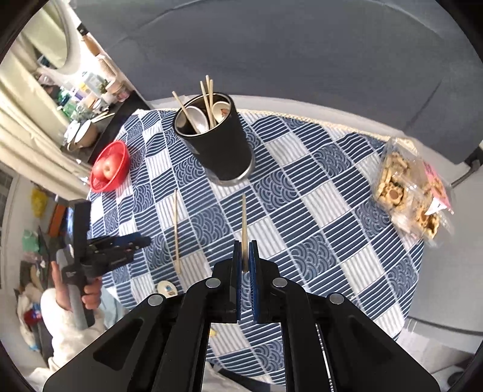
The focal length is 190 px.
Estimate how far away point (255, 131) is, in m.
0.425
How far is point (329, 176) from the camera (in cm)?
34.6
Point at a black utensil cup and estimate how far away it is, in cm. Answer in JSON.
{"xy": [222, 150], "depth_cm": 29.2}
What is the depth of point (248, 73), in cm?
38.7
